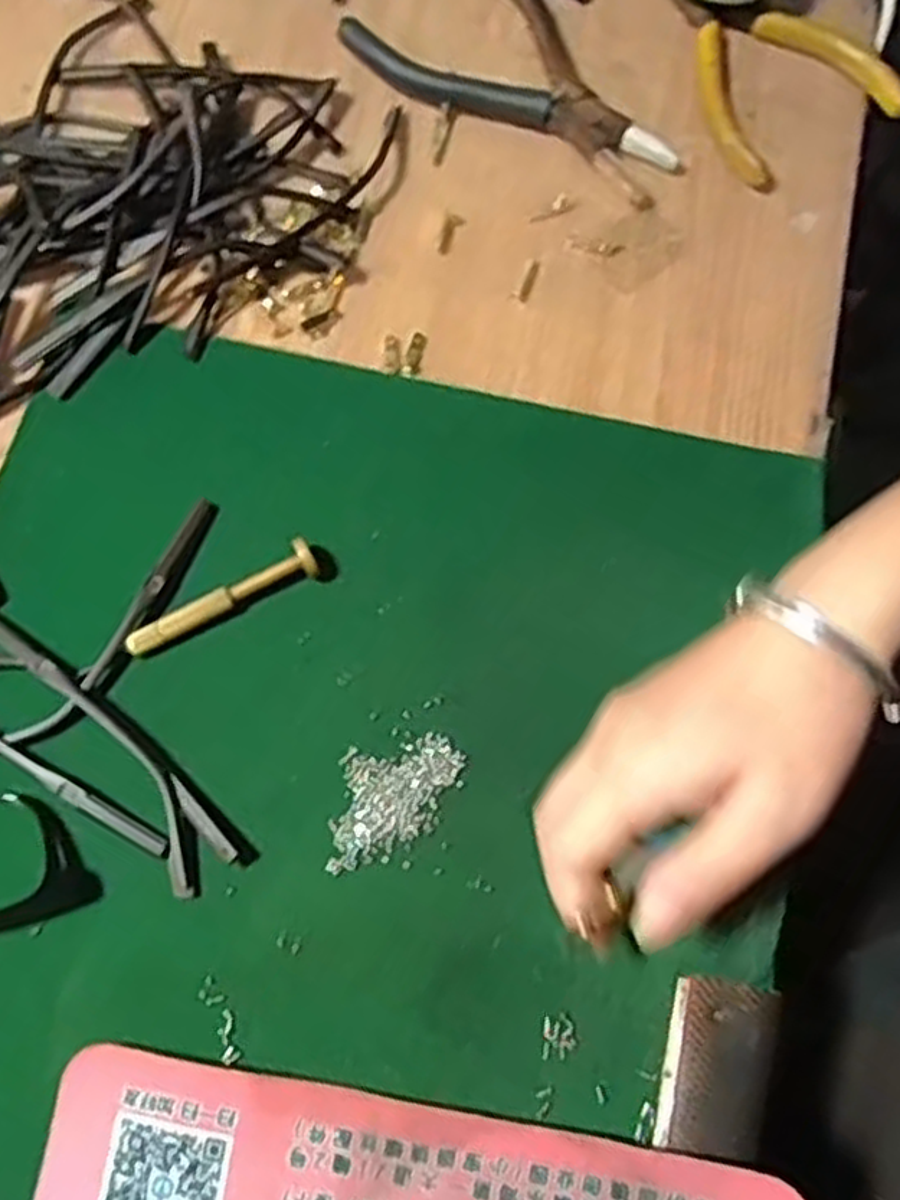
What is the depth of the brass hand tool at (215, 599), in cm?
34.3
